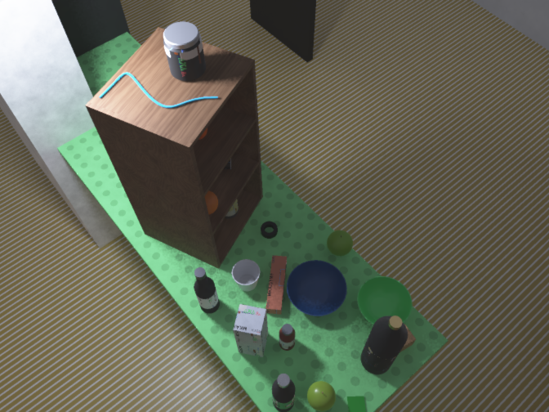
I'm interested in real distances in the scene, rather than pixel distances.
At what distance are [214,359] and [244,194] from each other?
0.842 meters

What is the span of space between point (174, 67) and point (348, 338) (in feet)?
2.967

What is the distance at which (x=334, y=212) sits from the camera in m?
2.615

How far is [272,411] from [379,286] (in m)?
0.487

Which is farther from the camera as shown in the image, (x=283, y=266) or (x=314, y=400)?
(x=283, y=266)

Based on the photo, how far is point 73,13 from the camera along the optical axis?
2.049 m

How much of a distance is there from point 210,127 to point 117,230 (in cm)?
128.6

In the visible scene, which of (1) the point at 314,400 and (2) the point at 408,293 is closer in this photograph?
(1) the point at 314,400

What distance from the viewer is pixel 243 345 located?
143.5cm

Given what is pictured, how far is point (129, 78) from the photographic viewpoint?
125.1 cm

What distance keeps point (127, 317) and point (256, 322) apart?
117.9 centimetres

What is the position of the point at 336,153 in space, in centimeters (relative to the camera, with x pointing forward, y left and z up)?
(281.9, -34.1, 28.8)

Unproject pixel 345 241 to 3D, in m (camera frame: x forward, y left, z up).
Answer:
(1.614, -0.221, -0.111)

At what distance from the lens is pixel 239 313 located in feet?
4.473

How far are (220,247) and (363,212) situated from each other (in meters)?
1.133

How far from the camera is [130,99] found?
121.3 cm

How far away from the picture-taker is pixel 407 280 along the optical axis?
241.0 cm

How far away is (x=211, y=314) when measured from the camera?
1.569 meters

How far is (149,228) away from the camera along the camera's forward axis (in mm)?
1655

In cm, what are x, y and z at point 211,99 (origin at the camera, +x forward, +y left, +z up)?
(120.9, 14.8, 25.0)

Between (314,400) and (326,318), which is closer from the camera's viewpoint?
(314,400)
